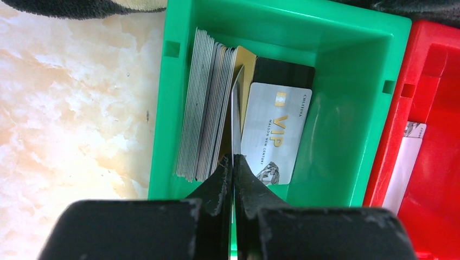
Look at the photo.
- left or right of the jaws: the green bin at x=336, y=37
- From what I can see, right.
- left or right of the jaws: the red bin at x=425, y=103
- From what I can see, right.
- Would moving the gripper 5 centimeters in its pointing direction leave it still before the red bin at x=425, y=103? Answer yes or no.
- Yes
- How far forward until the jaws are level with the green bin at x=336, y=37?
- That'd be 4 centimeters.
